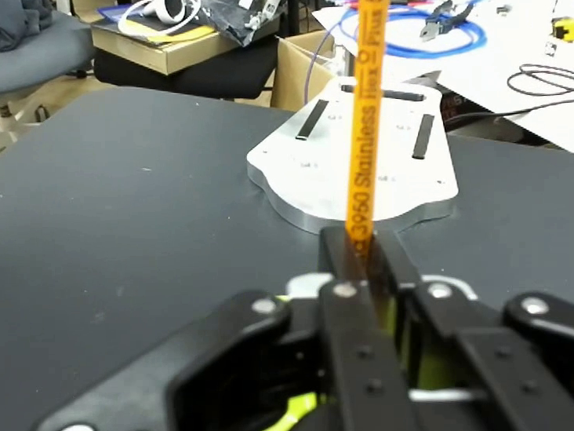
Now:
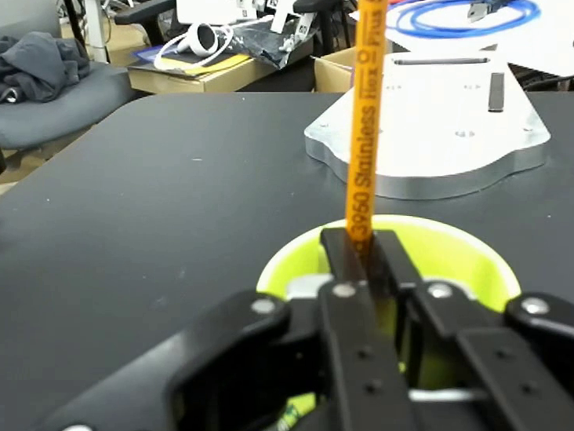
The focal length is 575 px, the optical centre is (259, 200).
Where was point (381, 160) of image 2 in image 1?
[310, 198]
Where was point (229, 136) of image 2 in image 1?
[179, 146]
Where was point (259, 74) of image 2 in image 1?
[223, 48]
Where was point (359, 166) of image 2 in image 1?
moved
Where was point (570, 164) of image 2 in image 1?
[472, 217]
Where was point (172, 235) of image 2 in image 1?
[115, 248]
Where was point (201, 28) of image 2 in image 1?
out of view
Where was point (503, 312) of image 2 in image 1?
on the gripper
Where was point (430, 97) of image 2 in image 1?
hidden
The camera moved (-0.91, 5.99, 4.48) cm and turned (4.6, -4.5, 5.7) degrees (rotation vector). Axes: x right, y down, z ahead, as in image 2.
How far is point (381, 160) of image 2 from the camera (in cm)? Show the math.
In image 1: (310, 198)
Lens distortion: small
Without the rotation = (310, 198) rotated by (-4.6, 4.5, -5.7) degrees = (358, 237)
Disparity in y = 237 - 160 = 77 px
Pixels from centre = 237 - 200 = 37 px
Depth = (focal length * move down - pixels from centre * move ahead) / disparity = (575 * 5.99 - 37 * 4.48) / 77 = (3444.25 - 165.76) / 77 = 3278.49 / 77 = 42.6 cm
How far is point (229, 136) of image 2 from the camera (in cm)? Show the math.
In image 1: (179, 146)
Lens distortion: small
Without the rotation = (179, 146) rotated by (-4.6, 4.5, -5.7) degrees = (222, 198)
Disparity in y = 198 - 136 = 62 px
Pixels from centre = 198 - 200 = -2 px
Depth = (focal length * move down - pixels from centre * move ahead) / disparity = (575 * 5.99 - (-2) * 4.48) / 62 = (3444.25 - (-8.96)) / 62 = 3453.21 / 62 = 55.7 cm
